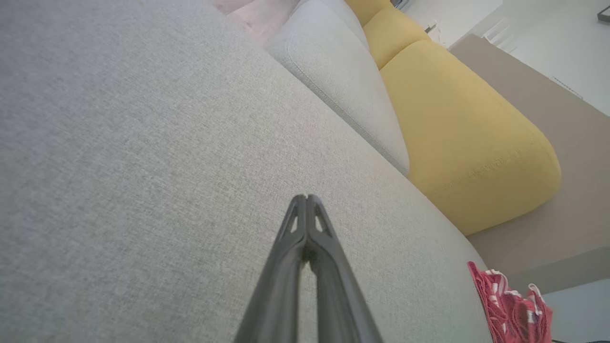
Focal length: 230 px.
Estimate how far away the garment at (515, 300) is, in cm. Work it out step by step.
Real size ≈ 10.6 cm
Edge pixels: (485, 310), (540, 292)
Size in pixels = √((540 - 485)² + (310 - 292)²) = 58 px
Depth = focal length × real size / size in pixels = 230 × 10.6 / 58 = 42.0 cm
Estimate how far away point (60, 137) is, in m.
0.128
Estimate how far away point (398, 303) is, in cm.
25.4
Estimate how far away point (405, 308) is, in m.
0.260
